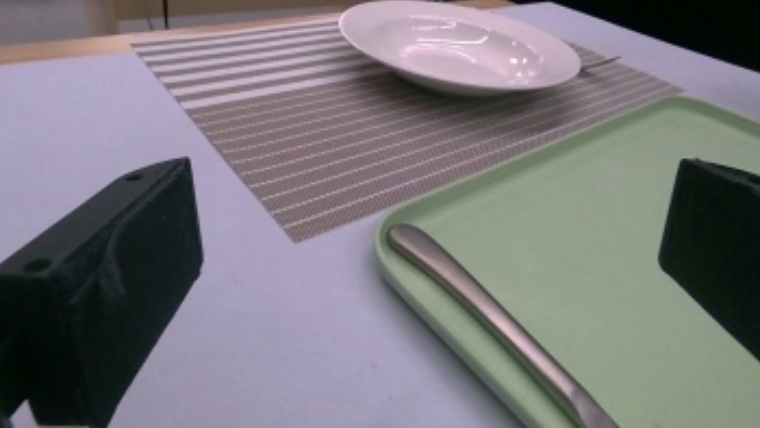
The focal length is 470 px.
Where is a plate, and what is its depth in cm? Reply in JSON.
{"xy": [461, 51], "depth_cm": 47.4}
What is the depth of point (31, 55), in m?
0.40
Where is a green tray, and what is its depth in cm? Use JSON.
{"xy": [550, 224], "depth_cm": 26.4}
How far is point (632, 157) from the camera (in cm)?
34.1
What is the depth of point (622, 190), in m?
0.30
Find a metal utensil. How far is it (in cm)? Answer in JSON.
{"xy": [413, 244], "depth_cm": 22.5}
